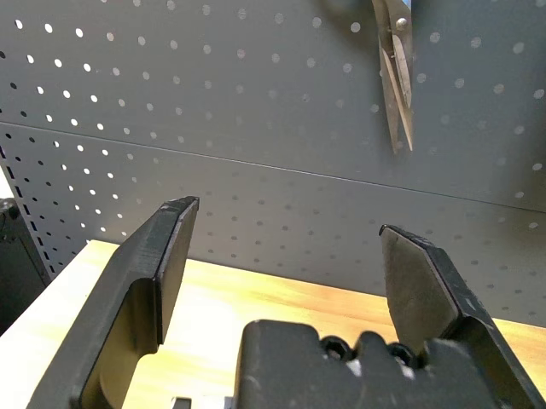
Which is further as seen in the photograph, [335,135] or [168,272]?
[335,135]

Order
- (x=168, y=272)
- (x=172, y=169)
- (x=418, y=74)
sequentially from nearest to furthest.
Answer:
1. (x=168, y=272)
2. (x=418, y=74)
3. (x=172, y=169)

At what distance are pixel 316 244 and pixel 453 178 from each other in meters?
0.126

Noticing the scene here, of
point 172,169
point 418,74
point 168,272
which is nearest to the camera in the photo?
point 168,272

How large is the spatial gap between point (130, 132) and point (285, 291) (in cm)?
19.4

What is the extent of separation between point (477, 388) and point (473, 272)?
27.9cm

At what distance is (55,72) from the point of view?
0.843 feet

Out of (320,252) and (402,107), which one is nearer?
(402,107)

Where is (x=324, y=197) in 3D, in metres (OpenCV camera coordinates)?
(0.046, -0.009, 0.278)

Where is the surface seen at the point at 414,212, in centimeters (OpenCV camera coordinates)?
(11.7, 0.4, 26.9)

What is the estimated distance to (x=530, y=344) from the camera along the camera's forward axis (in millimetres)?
276

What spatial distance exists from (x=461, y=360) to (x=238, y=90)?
0.709ft

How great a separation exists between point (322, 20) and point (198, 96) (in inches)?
4.00

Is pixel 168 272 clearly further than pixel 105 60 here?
No

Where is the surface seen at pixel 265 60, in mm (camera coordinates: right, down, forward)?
(-2, -98, 222)

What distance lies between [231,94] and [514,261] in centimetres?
26.8

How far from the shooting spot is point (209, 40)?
8.70 inches

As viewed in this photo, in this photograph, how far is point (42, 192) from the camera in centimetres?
34.2

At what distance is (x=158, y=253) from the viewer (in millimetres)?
87

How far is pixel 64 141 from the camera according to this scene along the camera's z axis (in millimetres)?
296

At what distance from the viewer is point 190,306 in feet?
0.987

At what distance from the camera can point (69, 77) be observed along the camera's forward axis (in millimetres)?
257

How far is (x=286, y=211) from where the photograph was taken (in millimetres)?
295
